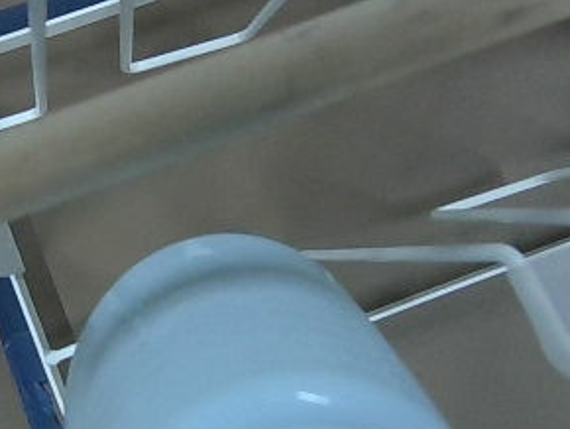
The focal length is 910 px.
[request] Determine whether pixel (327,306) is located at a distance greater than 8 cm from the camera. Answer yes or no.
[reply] Yes.
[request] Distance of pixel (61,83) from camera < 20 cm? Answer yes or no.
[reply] No.
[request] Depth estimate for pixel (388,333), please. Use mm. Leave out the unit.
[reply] 313
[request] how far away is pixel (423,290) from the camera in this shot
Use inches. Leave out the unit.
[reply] 12.4
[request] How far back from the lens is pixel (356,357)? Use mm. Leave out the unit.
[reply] 149
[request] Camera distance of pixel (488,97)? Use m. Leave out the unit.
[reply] 0.321
